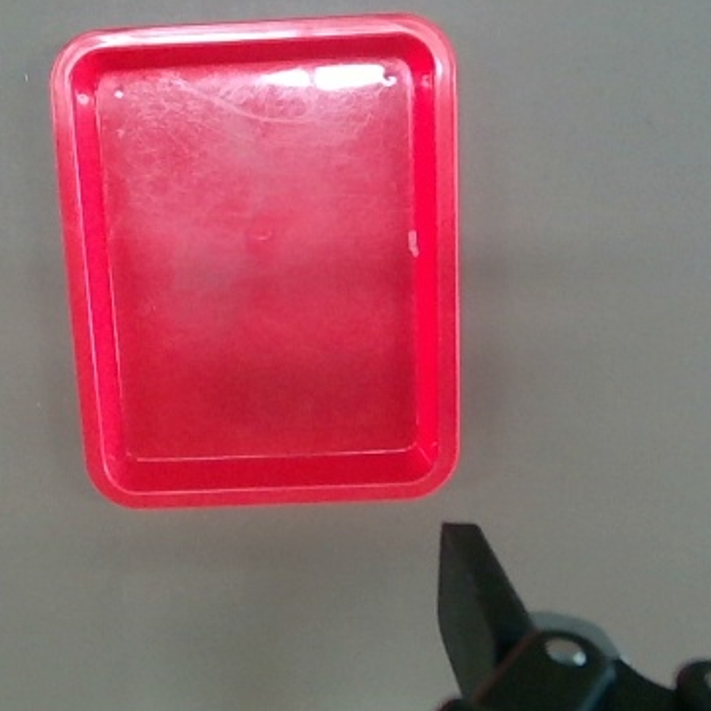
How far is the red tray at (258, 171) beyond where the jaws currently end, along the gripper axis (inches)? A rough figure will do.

About 15 in, forward only.

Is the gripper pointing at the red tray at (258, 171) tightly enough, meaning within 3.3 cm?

No.

